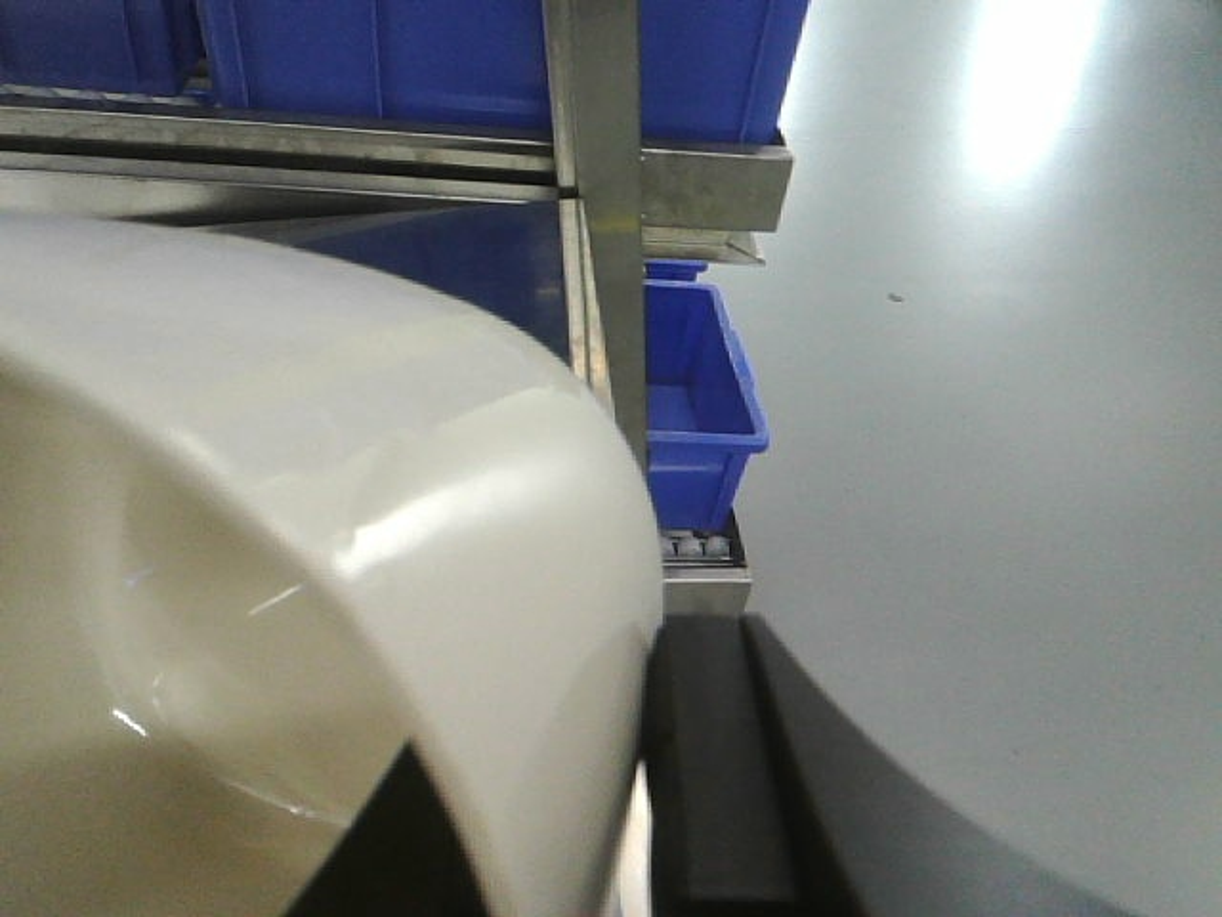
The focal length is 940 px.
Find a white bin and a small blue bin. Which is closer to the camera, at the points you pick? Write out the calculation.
White bin: at (289, 480), depth ~ 7.3 cm
Small blue bin: at (697, 383), depth ~ 140.7 cm
Depths: 7.3 < 140.7
Answer: white bin
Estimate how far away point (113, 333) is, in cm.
8.1
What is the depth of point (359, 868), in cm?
7.7
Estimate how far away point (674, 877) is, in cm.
7.1
